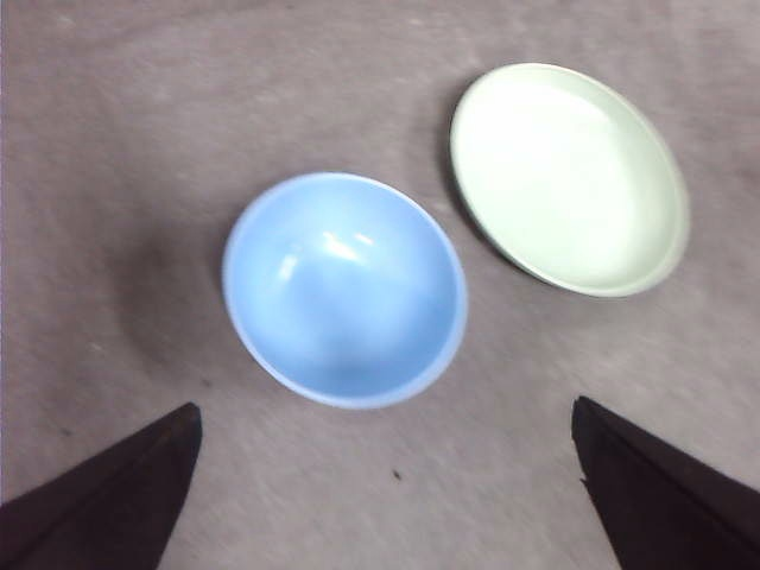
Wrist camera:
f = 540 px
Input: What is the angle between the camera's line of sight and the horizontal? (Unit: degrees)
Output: 64°.
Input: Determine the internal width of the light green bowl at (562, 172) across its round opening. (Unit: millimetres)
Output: 189 millimetres.
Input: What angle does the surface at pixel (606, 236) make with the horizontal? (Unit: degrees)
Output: 3°.
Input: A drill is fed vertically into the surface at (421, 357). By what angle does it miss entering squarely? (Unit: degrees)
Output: 57°.
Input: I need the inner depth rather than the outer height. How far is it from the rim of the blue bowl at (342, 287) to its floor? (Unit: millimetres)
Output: 46 millimetres.
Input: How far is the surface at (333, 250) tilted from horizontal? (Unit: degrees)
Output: 26°.
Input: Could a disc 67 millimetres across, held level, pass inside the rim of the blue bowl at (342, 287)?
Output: Yes.
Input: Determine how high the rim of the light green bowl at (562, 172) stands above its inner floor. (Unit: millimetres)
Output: 21 millimetres.
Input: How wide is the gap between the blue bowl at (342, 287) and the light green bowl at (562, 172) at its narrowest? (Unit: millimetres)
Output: 53 millimetres.
